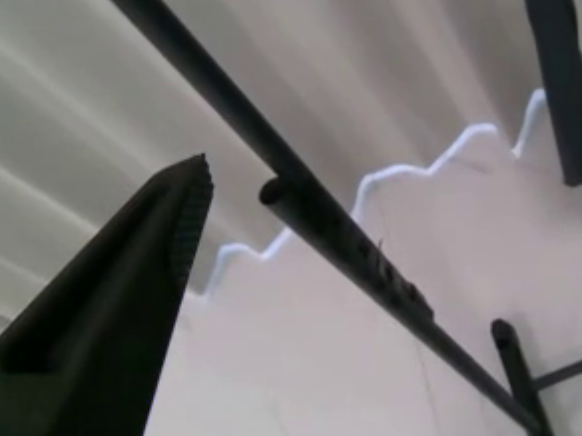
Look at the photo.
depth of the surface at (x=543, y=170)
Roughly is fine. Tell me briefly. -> Maybe 122 cm.
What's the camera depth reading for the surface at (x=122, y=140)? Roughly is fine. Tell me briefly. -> Somewhere near 126 cm.
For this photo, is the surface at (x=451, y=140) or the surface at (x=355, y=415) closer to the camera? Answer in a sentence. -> The surface at (x=355, y=415) is nearer the lens.
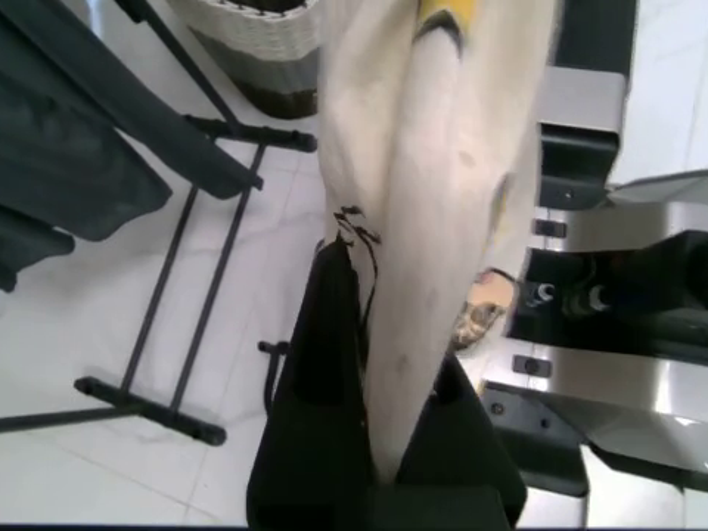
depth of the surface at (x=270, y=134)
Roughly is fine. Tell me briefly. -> Maybe 119 cm.
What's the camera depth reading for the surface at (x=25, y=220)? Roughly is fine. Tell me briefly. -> Somewhere near 71 cm.
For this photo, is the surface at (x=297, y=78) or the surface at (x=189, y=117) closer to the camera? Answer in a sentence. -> The surface at (x=297, y=78) is nearer the lens.
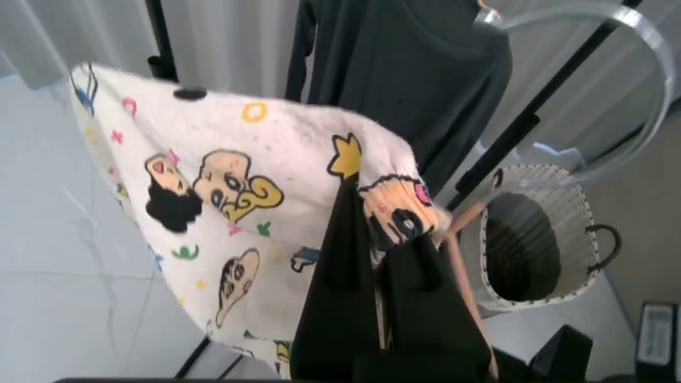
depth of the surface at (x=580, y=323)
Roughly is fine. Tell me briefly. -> Maybe 129 cm.
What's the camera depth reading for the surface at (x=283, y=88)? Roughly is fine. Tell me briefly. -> Somewhere near 138 cm.
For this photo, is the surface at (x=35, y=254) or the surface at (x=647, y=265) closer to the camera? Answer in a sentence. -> The surface at (x=35, y=254) is nearer the lens.
